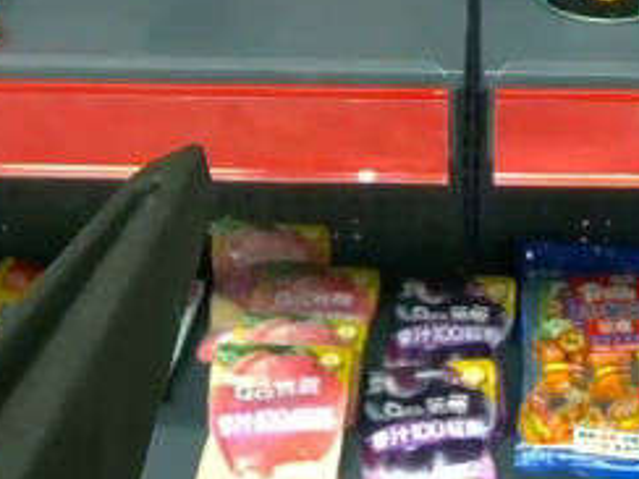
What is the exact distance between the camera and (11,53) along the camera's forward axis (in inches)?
15.07

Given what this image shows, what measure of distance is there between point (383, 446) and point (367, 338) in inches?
4.05

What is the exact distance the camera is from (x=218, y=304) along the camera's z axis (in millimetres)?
780

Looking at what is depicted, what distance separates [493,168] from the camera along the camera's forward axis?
347 millimetres

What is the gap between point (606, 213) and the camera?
2.482 feet

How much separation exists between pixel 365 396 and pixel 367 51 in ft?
1.339

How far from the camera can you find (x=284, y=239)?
805 mm

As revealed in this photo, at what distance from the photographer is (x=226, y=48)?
36.8 cm

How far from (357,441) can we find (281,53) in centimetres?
40.1

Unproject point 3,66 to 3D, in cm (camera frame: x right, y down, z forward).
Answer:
(-12.6, -7.1, 37.8)

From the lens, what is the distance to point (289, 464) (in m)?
0.665

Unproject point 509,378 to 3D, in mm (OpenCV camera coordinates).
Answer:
(162, 117, 706)

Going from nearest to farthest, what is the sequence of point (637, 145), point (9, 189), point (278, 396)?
1. point (637, 145)
2. point (278, 396)
3. point (9, 189)

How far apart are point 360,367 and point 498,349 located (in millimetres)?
120

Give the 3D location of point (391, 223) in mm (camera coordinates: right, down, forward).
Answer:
(70, -14, 793)

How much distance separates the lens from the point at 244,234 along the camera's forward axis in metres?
0.812

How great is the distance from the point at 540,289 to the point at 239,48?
0.444m

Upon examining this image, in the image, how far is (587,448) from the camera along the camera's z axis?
0.627m

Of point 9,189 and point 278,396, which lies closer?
point 278,396

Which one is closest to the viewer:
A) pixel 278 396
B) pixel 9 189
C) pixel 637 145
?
pixel 637 145

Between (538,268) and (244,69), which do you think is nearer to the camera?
(244,69)

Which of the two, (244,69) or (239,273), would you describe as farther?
(239,273)

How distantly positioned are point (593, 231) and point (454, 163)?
0.466 meters
